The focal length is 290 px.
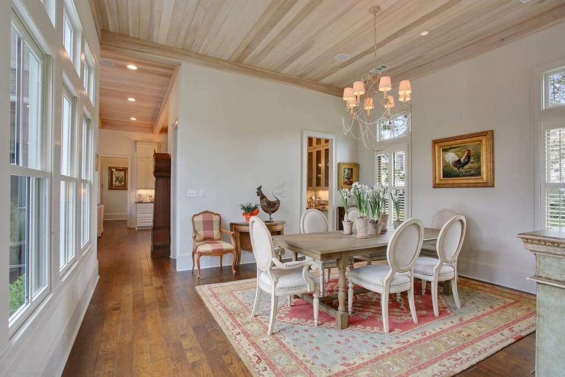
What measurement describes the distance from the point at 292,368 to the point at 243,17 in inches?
146

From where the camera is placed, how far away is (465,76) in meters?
4.34

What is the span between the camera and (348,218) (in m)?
3.87

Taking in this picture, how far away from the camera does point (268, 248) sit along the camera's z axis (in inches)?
96.7

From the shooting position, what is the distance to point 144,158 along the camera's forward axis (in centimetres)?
941

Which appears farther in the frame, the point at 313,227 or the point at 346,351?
the point at 313,227

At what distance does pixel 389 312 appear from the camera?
9.64ft

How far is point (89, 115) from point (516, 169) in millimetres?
5332

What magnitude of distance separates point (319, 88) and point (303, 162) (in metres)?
1.52

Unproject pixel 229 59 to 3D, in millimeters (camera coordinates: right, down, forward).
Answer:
(-853, -2082, 4746)

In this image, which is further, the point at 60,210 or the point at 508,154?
the point at 508,154

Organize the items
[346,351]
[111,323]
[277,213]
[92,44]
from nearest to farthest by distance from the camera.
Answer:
[346,351] < [111,323] < [92,44] < [277,213]

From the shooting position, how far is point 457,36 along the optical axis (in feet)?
12.7

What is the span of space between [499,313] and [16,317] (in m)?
3.79

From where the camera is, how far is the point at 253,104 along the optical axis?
5094 millimetres

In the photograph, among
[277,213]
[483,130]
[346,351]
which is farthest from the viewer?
[277,213]

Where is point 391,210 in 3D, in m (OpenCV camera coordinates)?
(2.05, 0.42, 5.51)

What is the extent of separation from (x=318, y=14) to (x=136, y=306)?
382cm

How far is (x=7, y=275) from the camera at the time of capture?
120 centimetres

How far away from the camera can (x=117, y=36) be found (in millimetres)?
3986

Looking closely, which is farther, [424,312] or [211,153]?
[211,153]

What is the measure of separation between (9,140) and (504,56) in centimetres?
513

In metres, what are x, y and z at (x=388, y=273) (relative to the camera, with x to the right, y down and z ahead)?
(0.93, 0.75, 2.58)
